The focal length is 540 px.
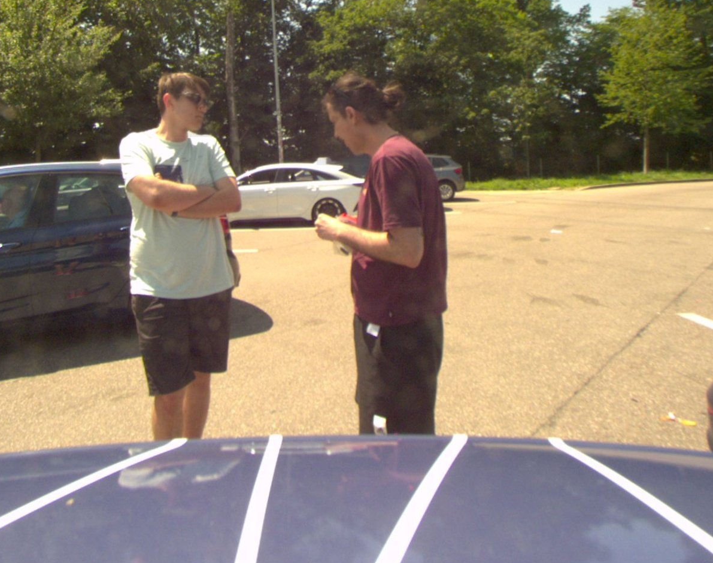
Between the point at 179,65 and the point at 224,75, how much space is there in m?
3.87

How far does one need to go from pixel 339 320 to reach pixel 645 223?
501 inches

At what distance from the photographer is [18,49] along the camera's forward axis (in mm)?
13716

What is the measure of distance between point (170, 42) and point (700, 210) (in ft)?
70.1

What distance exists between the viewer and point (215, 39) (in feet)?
87.0

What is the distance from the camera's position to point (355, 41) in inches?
999

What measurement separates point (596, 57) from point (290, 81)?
23.1 metres

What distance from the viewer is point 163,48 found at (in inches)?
933

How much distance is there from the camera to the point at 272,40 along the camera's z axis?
26.4 m

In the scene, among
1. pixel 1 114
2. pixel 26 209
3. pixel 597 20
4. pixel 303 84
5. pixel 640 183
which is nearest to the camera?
pixel 26 209

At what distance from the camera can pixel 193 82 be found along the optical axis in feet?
71.9

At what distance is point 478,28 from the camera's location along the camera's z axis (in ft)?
85.9

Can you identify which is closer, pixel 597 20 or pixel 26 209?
pixel 26 209

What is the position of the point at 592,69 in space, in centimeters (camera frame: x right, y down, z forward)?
(1493, -1370, 3576)

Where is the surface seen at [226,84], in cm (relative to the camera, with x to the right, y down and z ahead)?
(-612, -903, 2353)

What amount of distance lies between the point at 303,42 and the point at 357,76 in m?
3.30

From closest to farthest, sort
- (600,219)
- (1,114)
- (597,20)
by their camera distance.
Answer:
(600,219) → (1,114) → (597,20)

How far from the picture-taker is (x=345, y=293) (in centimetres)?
183

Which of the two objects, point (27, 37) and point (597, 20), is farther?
point (597, 20)

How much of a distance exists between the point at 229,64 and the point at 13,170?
10.4 meters

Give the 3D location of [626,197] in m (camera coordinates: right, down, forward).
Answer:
(8.56, -2.85, 19.08)

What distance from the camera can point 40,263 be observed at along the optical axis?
4042mm

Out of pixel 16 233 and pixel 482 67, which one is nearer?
pixel 16 233
